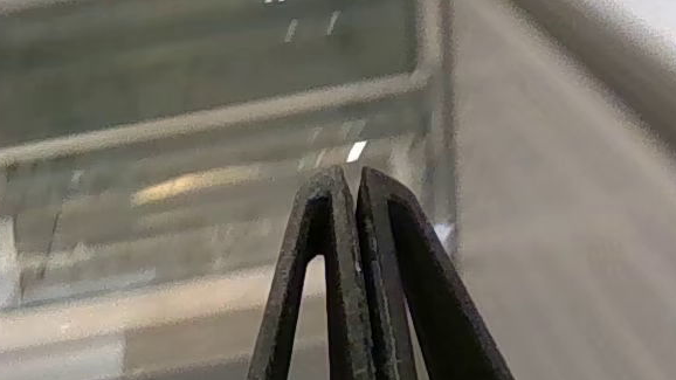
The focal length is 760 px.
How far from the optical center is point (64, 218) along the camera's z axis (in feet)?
2.402

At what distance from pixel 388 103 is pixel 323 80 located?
0.067 meters

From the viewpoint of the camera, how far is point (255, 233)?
773 millimetres

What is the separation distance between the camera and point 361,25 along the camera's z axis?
0.685 m

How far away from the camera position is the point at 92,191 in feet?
2.378

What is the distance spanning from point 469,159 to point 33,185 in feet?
1.342

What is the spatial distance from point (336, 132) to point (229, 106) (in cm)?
10.5

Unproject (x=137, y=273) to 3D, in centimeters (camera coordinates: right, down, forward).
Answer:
(-20.7, 8.5, 77.0)

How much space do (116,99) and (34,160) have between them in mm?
99

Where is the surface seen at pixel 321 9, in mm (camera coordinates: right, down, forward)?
(-16, -158, 672)

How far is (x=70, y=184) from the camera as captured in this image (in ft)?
2.355

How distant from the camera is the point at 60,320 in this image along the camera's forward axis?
0.770m

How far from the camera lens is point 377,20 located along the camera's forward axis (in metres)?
0.683

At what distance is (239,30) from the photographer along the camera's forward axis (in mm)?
673

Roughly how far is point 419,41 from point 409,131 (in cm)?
9.5

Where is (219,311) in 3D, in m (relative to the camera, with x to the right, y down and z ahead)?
(-0.124, 0.126, 0.782)

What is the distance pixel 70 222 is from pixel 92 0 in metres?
0.224

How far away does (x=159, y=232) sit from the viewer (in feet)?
2.498
